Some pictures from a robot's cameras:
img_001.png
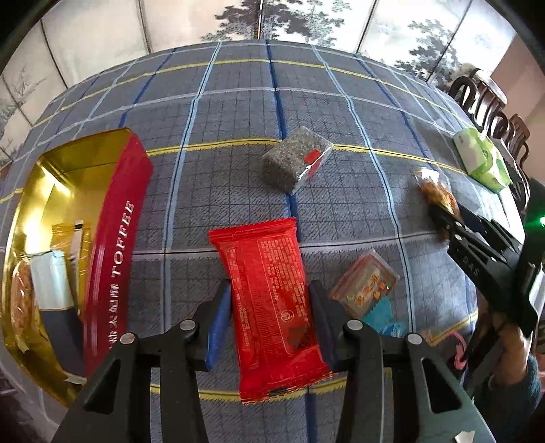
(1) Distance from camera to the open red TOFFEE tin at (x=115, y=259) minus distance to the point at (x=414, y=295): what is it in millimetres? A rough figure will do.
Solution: -35 mm
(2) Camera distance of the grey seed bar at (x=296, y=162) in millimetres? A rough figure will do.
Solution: 158 mm
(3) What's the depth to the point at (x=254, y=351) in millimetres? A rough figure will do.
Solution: 98 mm
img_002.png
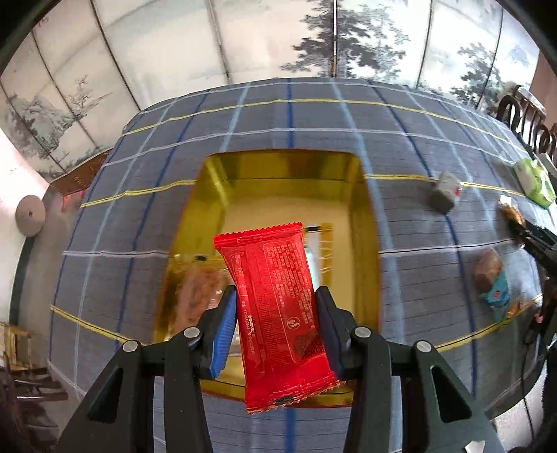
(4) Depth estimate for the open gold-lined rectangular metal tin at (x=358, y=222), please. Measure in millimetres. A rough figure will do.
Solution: 218 mm
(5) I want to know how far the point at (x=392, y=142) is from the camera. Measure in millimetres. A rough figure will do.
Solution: 286 mm
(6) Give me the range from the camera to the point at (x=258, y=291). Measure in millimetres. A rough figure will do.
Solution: 113 mm
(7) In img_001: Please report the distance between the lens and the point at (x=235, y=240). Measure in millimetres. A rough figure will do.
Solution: 121 mm
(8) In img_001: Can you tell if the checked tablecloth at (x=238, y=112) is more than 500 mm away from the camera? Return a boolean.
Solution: false
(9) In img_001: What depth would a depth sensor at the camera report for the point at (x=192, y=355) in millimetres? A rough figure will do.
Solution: 62 mm
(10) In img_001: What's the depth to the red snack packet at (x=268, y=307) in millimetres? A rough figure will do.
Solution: 106 mm
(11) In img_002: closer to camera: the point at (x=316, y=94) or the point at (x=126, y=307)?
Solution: the point at (x=126, y=307)
